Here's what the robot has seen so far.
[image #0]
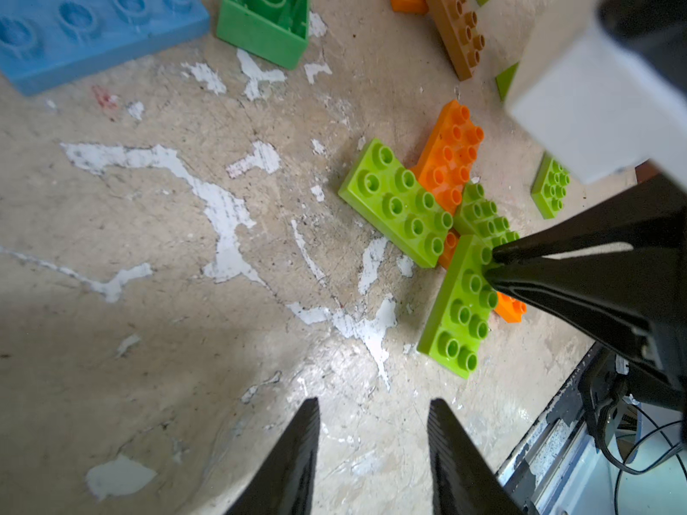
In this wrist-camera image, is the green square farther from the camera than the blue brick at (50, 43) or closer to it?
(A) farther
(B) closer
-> A
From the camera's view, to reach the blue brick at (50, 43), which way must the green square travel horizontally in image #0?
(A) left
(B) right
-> A
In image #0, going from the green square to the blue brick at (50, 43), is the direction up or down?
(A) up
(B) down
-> A
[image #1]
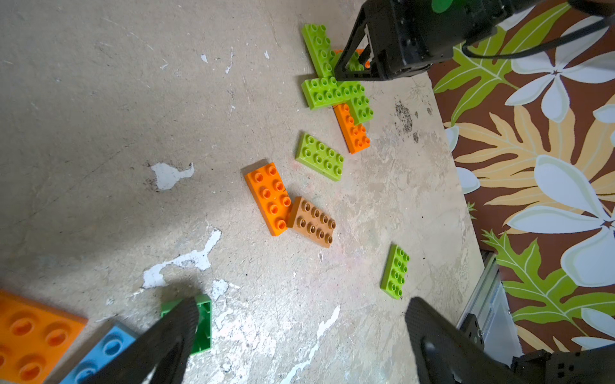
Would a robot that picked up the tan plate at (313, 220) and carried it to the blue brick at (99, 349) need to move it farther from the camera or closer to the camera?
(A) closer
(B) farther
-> A
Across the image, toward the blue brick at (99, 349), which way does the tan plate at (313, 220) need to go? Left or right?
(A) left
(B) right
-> A
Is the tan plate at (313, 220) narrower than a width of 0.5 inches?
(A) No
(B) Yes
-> A
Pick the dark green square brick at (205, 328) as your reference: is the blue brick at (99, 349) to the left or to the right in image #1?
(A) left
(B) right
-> A
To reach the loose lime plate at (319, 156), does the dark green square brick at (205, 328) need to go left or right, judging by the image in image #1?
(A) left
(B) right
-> B
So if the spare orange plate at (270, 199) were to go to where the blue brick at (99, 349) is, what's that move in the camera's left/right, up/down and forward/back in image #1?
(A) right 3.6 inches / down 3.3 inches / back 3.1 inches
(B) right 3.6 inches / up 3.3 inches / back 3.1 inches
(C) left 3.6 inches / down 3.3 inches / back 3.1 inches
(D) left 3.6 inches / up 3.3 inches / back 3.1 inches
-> C
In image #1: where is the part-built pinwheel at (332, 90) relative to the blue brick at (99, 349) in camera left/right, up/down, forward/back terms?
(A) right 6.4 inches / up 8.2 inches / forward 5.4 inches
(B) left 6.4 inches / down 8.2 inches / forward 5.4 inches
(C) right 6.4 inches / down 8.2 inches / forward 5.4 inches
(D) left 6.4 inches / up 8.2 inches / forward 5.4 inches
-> A
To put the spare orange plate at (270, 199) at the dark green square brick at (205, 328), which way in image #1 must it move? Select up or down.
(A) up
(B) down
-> B
